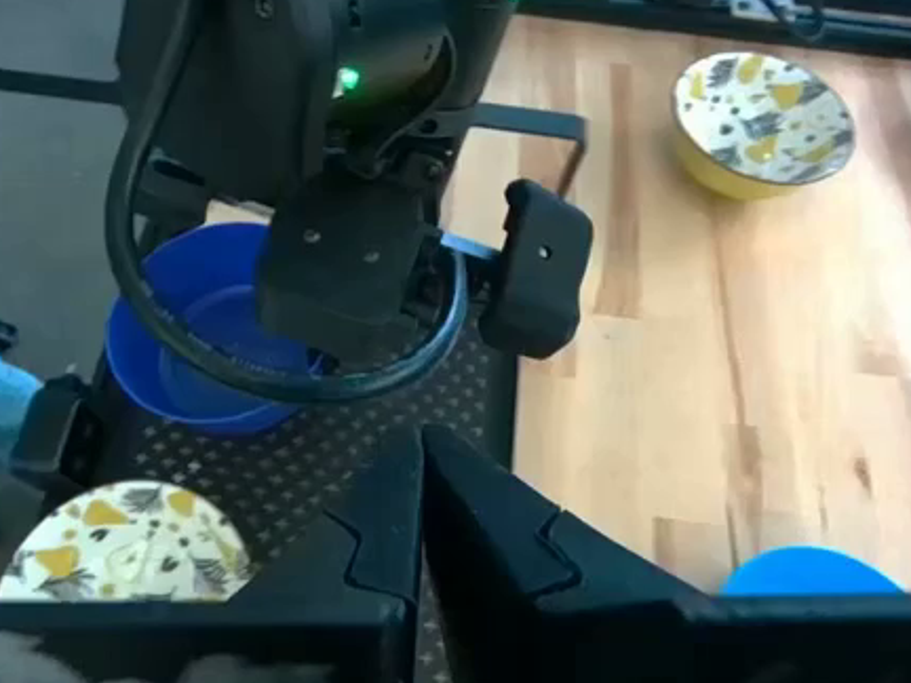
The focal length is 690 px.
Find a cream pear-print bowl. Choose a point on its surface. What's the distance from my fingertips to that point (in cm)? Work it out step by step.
Where the fingertips would meet: at (435, 463), depth ~ 10.9 cm
Cream pear-print bowl: at (136, 544), depth ~ 35.4 cm
Forward = object depth - fingertip depth = 35.4 - 10.9 = 24.5 cm
Right of the fingertips ~ -13.1 cm
Down from the fingertips ~ 8.4 cm
Total distance = sqrt(forward**2 + right**2 + down**2) = sqrt(24.5**2 + (-13.1)**2 + 8.4**2) = 29.0 cm
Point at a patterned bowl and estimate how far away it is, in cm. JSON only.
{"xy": [760, 114], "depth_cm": 50.2}
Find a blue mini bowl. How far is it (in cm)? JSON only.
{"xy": [802, 570], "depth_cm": 34.2}
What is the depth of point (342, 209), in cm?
23.3
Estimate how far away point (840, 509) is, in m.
0.396
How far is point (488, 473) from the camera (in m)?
0.086
